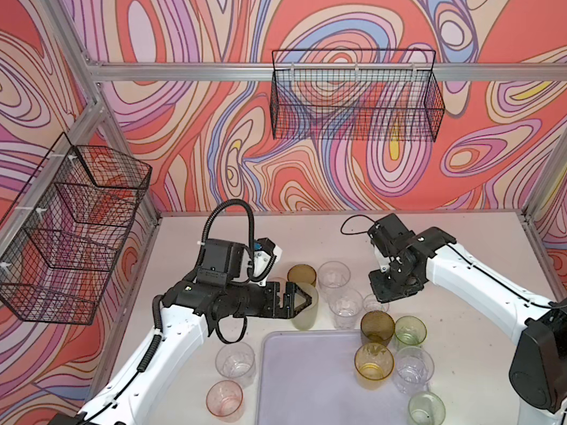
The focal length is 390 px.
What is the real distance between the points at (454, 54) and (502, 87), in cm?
15.9
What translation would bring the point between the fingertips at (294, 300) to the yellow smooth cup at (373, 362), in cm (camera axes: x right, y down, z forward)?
17.5, 15.9, 11.3
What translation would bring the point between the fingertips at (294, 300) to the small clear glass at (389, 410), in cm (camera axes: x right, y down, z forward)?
20.2, 24.6, 5.6
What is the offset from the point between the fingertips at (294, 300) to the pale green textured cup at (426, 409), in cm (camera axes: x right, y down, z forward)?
28.1, 24.0, 4.4
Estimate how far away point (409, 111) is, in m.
1.021
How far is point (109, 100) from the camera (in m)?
0.979
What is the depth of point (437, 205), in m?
1.258
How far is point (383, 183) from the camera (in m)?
1.199
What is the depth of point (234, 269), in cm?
65.6
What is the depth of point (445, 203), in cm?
125.5
